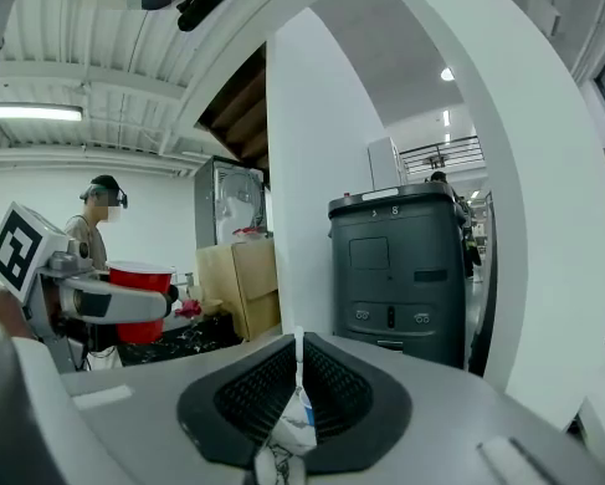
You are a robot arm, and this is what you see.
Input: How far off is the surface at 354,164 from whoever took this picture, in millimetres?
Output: 1599 mm
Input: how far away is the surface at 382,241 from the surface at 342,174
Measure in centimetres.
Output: 86.1 cm
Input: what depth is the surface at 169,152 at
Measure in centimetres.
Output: 226.2 cm
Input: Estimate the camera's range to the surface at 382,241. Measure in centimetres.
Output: 67.5 cm
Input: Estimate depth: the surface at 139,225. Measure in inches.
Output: 95.2 in
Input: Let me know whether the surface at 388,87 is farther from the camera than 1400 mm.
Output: Yes
